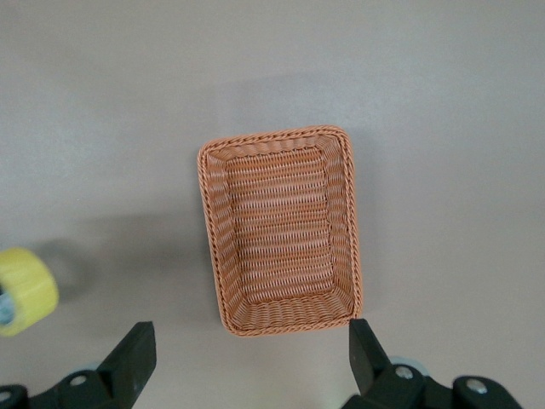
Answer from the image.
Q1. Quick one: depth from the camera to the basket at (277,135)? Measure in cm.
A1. 51.6 cm

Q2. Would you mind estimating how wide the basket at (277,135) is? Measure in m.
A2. 0.242 m

